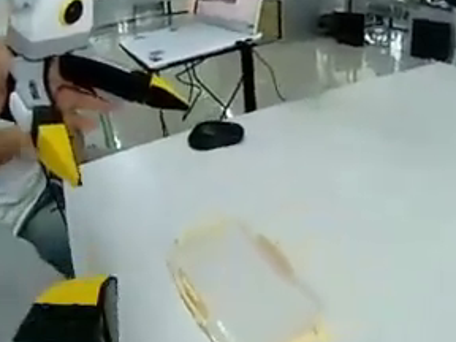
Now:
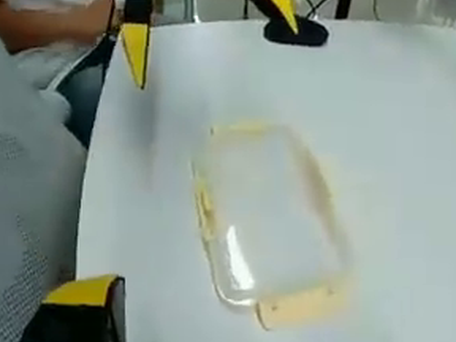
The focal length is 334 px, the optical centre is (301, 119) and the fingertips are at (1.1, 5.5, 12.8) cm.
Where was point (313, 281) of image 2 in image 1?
[302, 328]
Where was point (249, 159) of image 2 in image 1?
[215, 252]
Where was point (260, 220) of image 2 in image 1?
[241, 297]
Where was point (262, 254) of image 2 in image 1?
[251, 321]
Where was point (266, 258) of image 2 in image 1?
[256, 324]
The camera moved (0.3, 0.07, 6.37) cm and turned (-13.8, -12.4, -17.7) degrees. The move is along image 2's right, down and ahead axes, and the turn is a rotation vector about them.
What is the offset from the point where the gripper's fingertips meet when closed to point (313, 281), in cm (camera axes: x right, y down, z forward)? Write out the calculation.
In image 1: (302, 328)
Lens distortion: too large to triangulate
Estimated depth ≈ 22.9 cm
Right of the camera ≈ 0.9 cm
Down from the camera ≈ 12.1 cm
Offset = (right, down, depth) - fingertips = (0.9, 12.1, 22.9) - (1.1, 5.5, 12.8) = (-0.2, 6.6, 10.1) cm
Between the fingers? no
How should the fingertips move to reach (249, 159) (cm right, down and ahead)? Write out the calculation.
In image 1: (215, 252)
Lens distortion: too large to triangulate
Estimated depth ≈ 31.6 cm
Right of the camera = (x - centre x) × depth / focal length = (249 - 301) × 31.6 / 334 = -4.9 cm
Down from the camera = (y - centre y) × depth / focal length = (159 - 119) × 31.6 / 334 = 3.8 cm
Offset = (right, down, depth) - fingertips = (-4.9, 3.8, 31.6) - (1.1, 5.5, 12.8) = (-6.0, -1.7, 18.8) cm
Between the fingers? no
